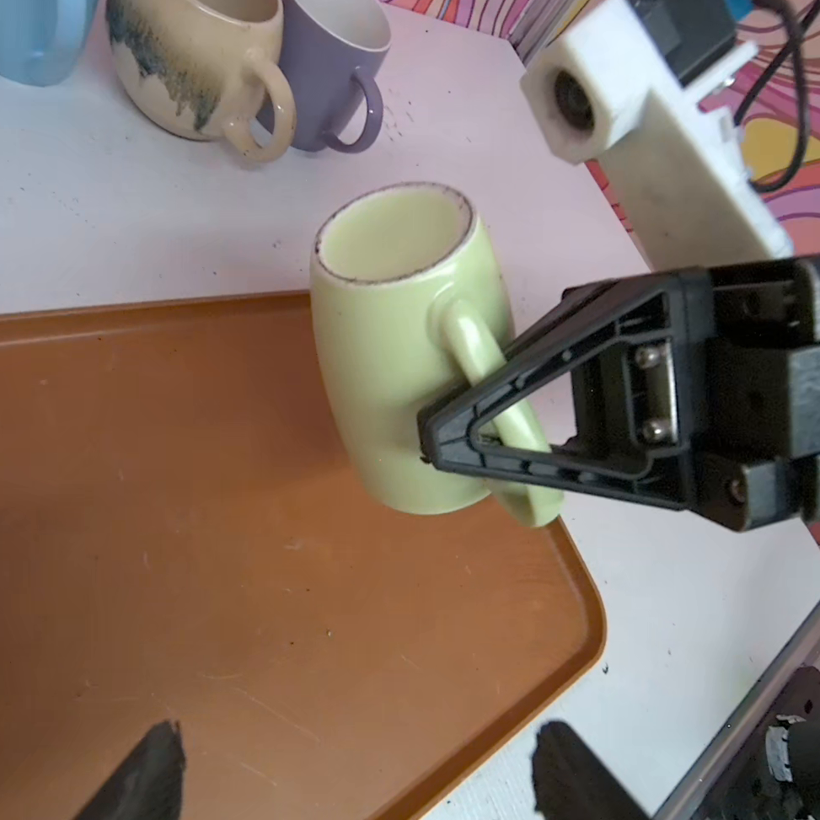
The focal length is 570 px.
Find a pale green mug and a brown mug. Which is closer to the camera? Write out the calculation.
Pale green mug: at (408, 292), depth ≈ 16.3 cm
Brown mug: at (195, 5), depth ≈ 30.2 cm
Compare the depths: 16.3 < 30.2
Closer: pale green mug
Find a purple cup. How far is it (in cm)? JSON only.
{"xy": [334, 43], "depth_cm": 36.5}
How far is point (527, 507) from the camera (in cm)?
19.6
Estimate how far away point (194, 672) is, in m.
0.246
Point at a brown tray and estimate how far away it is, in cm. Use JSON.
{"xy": [77, 538], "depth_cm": 24.5}
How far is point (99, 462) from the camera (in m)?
0.263
